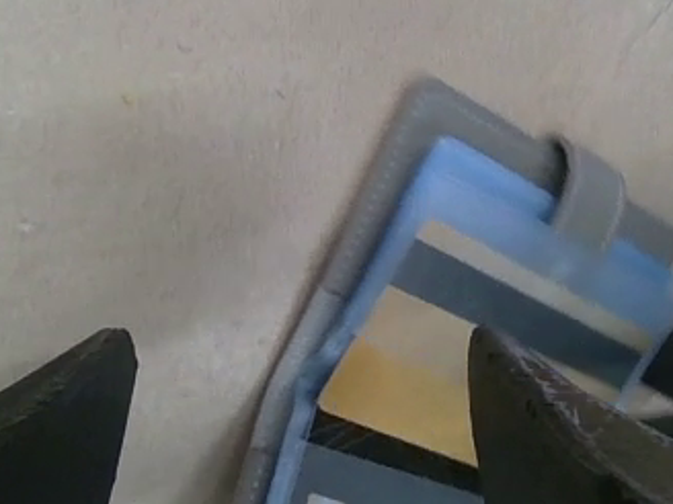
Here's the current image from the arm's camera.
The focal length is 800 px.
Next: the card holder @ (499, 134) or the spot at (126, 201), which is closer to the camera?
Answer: the spot at (126, 201)
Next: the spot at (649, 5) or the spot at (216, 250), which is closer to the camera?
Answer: the spot at (216, 250)
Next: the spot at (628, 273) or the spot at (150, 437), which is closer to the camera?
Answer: the spot at (150, 437)
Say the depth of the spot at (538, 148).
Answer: approx. 8.5 inches
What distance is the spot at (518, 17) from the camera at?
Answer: approx. 8.1 inches
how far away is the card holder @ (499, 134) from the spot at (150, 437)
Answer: approx. 4.6 inches
